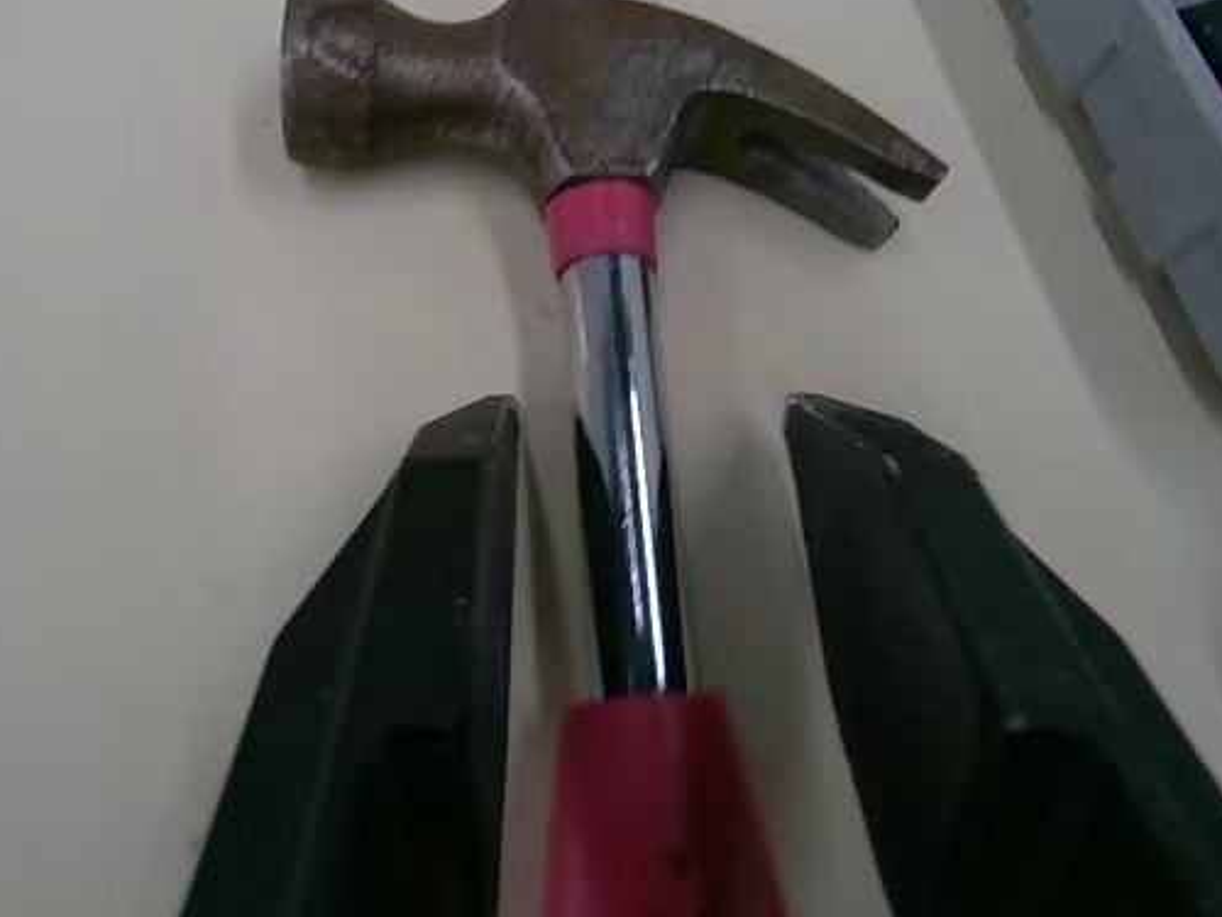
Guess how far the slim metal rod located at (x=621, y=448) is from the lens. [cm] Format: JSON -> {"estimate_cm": 9.5}
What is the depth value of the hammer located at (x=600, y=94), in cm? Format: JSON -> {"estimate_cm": 10.7}
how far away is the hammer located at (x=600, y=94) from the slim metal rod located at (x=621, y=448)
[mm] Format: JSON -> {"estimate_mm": 40}
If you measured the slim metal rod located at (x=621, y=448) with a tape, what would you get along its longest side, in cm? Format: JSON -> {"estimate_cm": 4.3}
